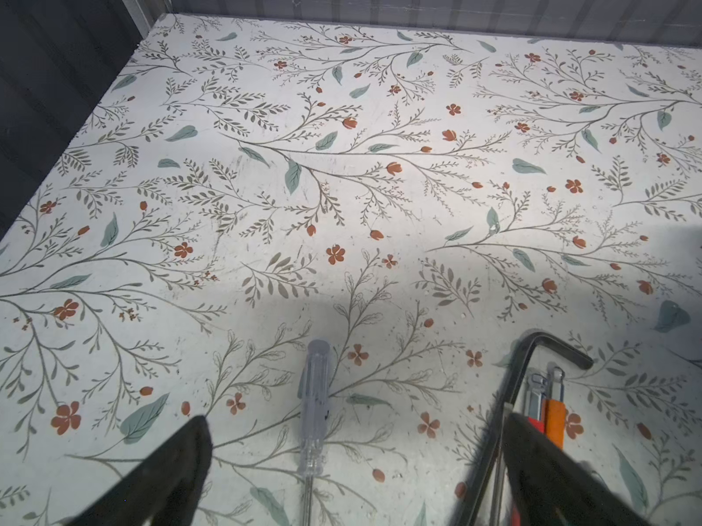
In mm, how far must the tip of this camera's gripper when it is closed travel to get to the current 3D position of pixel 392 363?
121

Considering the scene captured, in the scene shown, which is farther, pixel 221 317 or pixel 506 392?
pixel 221 317

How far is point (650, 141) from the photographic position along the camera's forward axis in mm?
304

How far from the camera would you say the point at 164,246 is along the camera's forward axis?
0.833 ft

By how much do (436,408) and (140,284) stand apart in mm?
241

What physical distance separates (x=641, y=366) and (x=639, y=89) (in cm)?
31.9

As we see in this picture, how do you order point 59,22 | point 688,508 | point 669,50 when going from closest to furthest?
point 688,508 → point 59,22 → point 669,50

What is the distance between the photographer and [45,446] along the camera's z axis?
19.1 centimetres

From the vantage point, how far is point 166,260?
0.248m

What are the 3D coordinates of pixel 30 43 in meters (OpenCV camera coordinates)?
(-0.327, -0.210, 0.308)

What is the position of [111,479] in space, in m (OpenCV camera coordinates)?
(-0.146, 0.124, 0.183)

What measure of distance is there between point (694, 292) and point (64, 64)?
652mm

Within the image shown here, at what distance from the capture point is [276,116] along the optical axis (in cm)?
32.3

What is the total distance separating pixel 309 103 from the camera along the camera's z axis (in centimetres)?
33.2

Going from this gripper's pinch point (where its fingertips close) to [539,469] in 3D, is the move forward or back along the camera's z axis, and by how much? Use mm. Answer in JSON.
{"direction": "back", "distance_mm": 19}

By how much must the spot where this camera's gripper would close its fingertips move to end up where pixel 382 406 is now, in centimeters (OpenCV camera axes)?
(2.1, 4.0, 10.5)

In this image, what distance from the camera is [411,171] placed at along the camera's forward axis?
0.288m

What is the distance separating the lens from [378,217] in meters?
0.265

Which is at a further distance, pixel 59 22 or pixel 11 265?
pixel 59 22

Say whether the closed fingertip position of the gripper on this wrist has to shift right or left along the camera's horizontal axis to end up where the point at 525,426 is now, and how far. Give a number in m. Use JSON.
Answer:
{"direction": "right", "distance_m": 0.049}

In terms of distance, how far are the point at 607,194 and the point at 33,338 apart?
49.0cm

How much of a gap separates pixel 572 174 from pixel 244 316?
32.6 centimetres

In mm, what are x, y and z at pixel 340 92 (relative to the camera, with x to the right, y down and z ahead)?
(-11, -183, 340)

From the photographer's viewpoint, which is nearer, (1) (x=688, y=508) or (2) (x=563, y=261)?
(1) (x=688, y=508)

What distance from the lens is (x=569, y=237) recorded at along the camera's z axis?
10.00 inches

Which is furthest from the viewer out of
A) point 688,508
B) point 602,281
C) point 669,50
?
point 669,50

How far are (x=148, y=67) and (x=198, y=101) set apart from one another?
0.092 m
